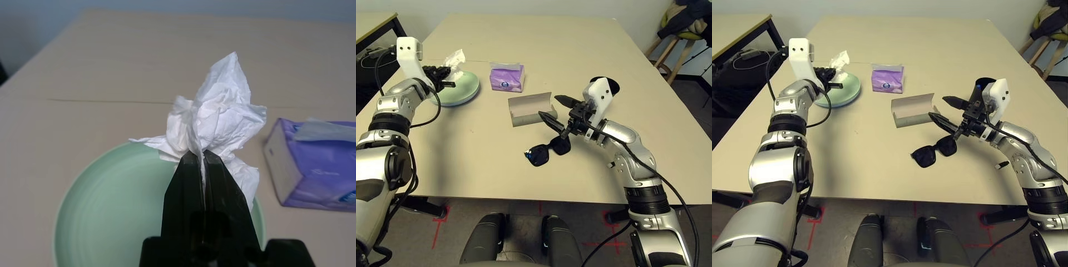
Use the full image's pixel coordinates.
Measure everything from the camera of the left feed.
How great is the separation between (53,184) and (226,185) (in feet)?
0.787

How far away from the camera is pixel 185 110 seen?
0.439 ft

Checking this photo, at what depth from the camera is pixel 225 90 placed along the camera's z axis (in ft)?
0.436

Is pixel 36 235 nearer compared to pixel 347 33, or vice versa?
pixel 36 235

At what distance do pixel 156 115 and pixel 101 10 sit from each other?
0.677m

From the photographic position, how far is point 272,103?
408 mm

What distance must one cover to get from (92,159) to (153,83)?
0.703ft

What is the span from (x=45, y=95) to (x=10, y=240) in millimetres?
263

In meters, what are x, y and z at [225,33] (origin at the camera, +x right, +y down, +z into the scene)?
(0.151, -0.321, 0.689)

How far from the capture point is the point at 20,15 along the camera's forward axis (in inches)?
47.75

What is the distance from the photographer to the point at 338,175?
0.220 metres

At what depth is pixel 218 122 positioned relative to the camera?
123 mm

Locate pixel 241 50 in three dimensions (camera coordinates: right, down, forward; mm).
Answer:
(170, -228, 591)

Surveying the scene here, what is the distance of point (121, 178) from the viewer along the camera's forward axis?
25.2cm

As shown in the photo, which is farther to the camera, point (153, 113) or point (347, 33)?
point (347, 33)

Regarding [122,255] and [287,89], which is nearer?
[122,255]

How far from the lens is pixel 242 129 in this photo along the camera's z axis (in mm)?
130

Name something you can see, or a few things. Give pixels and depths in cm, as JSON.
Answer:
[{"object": "pale green plate", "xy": [106, 217], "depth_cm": 21.8}, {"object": "crumpled white tissue", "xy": [218, 119], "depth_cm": 12.2}]
